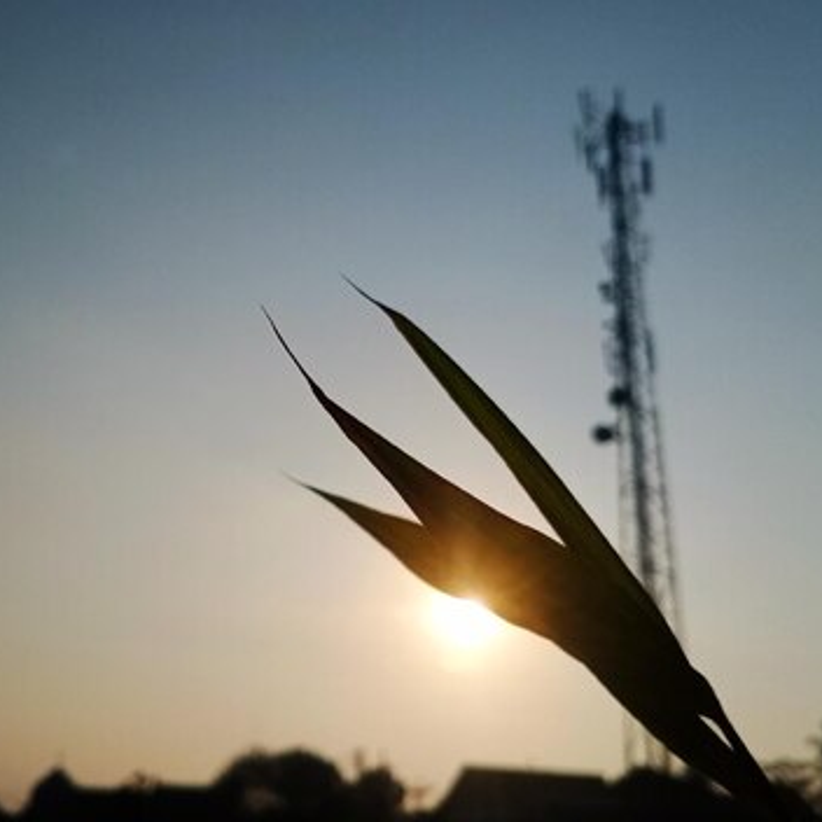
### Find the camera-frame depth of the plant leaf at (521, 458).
21.8 centimeters

